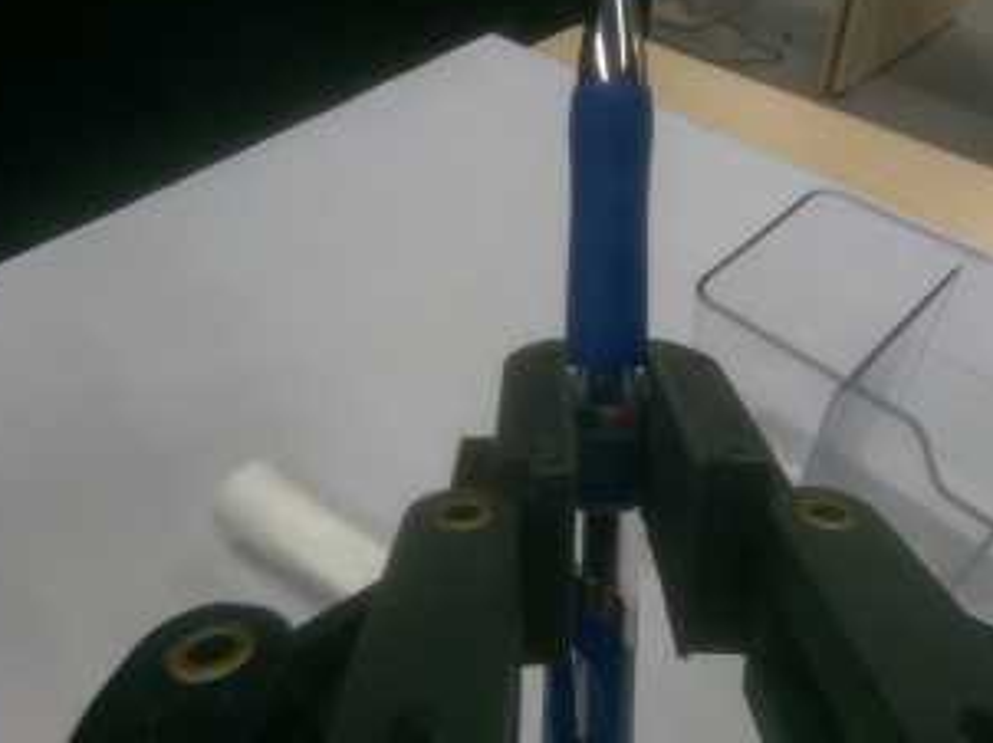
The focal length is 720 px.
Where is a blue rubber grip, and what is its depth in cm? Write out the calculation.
Pixel: (613, 106)
Edge pixels: (605, 370), (613, 84)
Apparent size = √((613 - 605)² + (370 - 84)²) = 286 px
Physical size ≈ 3.3 cm
Depth = focal length × physical size / apparent size = 720 × 3.3 / 286 = 8.3 cm
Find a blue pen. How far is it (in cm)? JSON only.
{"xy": [586, 708], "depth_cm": 8.8}
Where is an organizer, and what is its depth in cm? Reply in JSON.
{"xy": [961, 392], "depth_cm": 20.9}
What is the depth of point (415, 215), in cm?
37.9
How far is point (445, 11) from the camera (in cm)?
102.2
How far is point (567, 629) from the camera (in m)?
0.07
